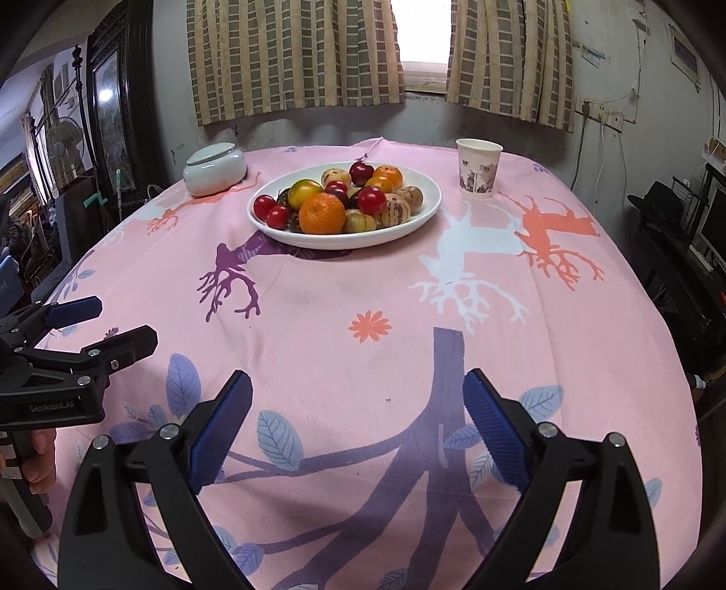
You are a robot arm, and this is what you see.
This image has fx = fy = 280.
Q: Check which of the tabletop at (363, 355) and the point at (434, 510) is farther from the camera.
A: tabletop at (363, 355)
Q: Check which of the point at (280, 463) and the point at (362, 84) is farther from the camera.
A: point at (362, 84)
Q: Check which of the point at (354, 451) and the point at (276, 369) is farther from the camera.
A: point at (276, 369)
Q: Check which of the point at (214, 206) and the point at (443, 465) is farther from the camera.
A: point at (214, 206)
